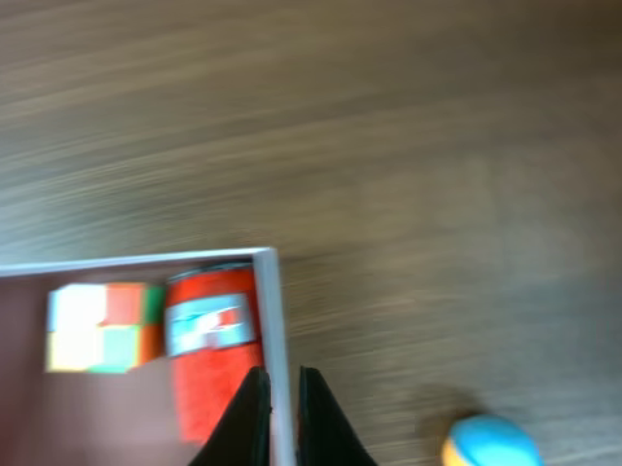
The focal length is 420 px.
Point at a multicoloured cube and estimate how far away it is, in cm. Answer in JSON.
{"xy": [104, 315], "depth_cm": 24.8}
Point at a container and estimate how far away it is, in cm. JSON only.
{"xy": [110, 420], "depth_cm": 29.4}
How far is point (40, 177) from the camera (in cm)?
31.5
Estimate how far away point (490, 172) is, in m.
0.31
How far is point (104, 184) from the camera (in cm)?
31.4
